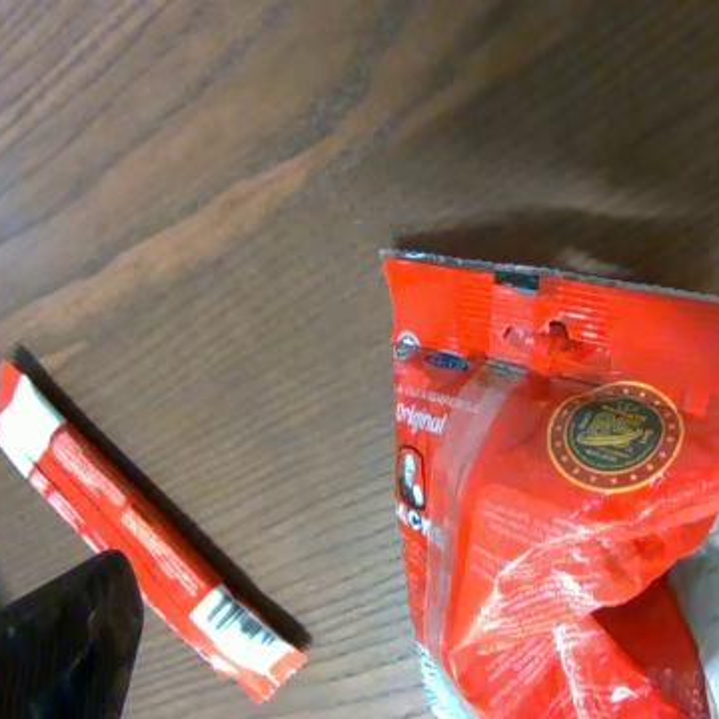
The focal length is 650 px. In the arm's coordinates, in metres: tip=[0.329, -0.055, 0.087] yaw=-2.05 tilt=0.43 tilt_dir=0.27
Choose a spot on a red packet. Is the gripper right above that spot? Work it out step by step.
Red packet: pixel (82, 486)
Where the gripper would land: (505, 505)
Gap right in the image: about -0.167 m
Gap up in the image: about -0.030 m (as if seen from straight overhead; perspective puts the point's pixel above the landing spot)
Image right, in the arm's axes = (cos(yaw), sin(yaw)) = (cos(-2.05), sin(-2.05)) = (-0.461, -0.887)
Image up, in the arm's axes = (-sin(yaw), cos(yaw)) = (0.887, -0.461)
Move = gap right * image right + gap up * image up = -0.167 * (-0.461, -0.887) + (-0.030) * (0.887, -0.461) = (0.050, 0.162) m
Goal = tip + move = (0.329, -0.055) + (0.050, 0.162) = (0.379, 0.107) m
Length of the move = sqrt(0.050^2 + 0.162^2) = 0.170 m
Lined up (within 0.02 m)? 0.170 >= 0.02, so no
